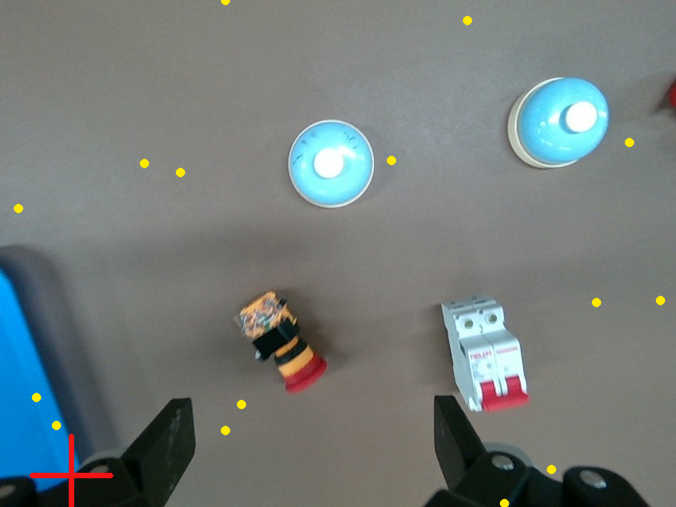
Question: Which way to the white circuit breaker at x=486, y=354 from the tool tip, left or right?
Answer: Right, judging by the image.

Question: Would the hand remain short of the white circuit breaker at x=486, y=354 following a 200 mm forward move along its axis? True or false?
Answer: false

